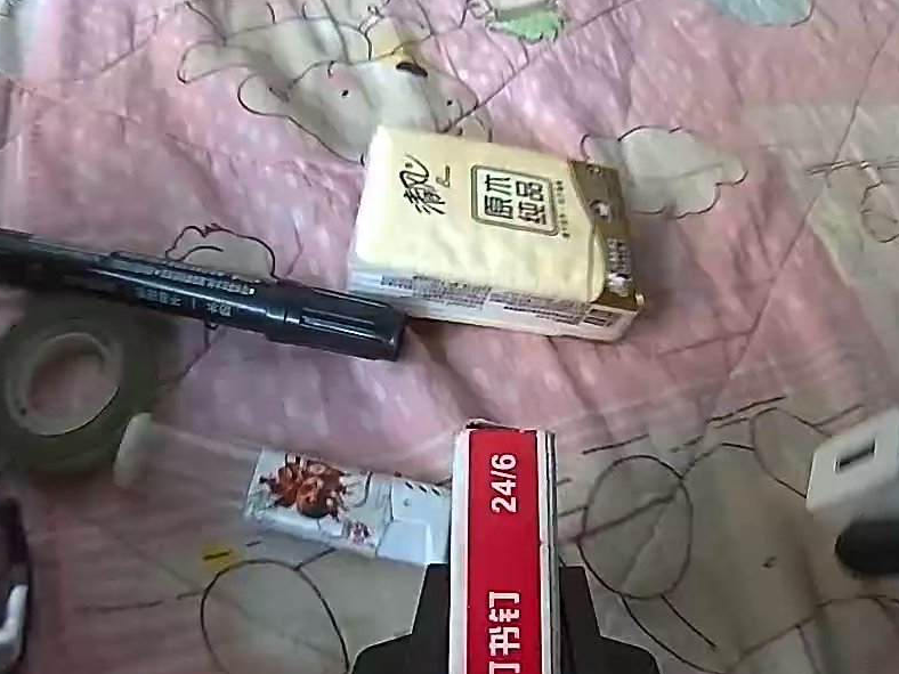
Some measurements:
If the gripper drifted off the green tape roll and ended up over the yellow tissue pack, which way did it drift, right or left? right
The arm must reach the green tape roll, starting from the yellow tissue pack; which direction across the image is that, right or left? left
